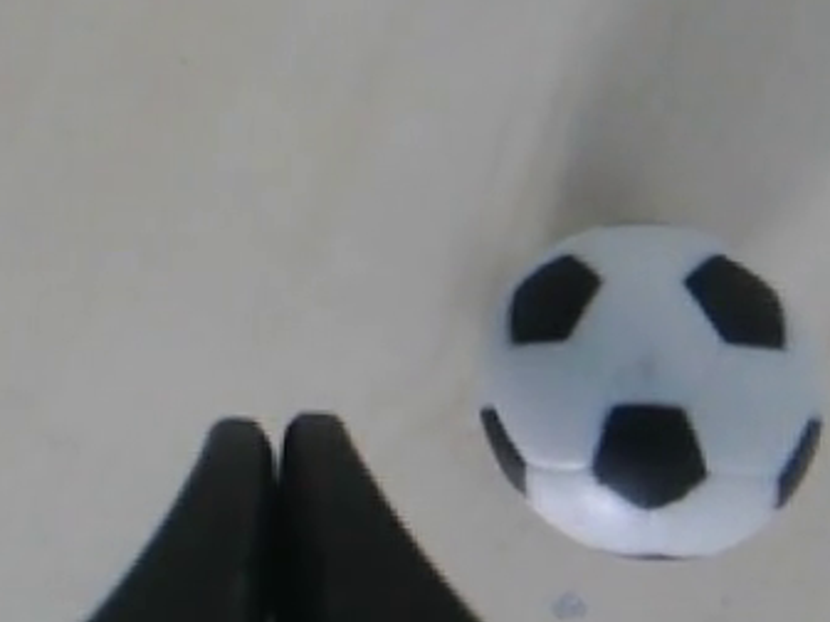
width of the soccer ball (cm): 3
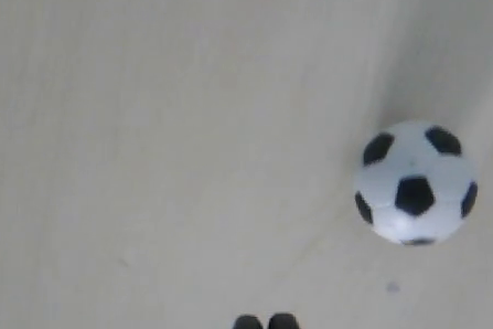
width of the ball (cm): 3
